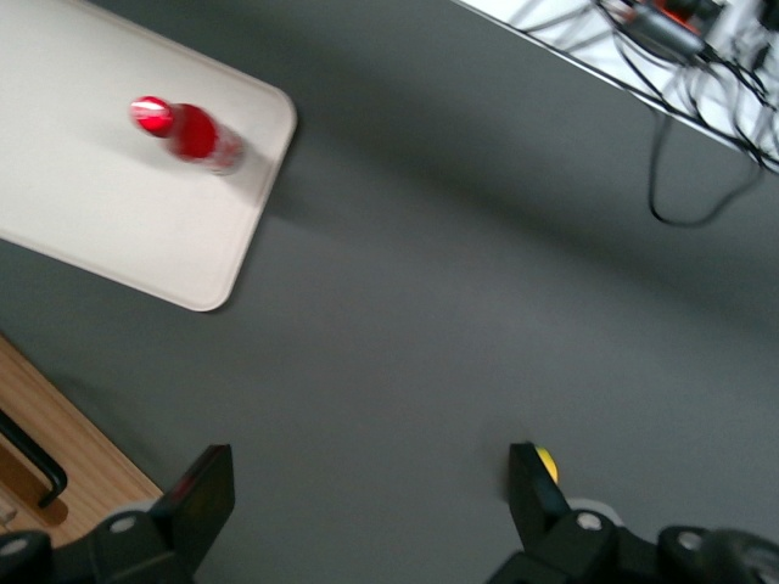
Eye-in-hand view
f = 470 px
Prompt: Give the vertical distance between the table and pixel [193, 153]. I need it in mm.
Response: Its height is 119 mm.

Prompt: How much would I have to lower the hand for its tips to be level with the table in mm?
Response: The tips are 411 mm up.

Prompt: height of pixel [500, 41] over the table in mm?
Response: Its height is 0 mm.

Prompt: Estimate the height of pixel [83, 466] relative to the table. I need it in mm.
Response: It's 59 mm up.

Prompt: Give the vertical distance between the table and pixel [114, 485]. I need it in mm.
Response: It's 46 mm up.

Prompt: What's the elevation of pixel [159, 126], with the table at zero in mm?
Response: It's 157 mm up.

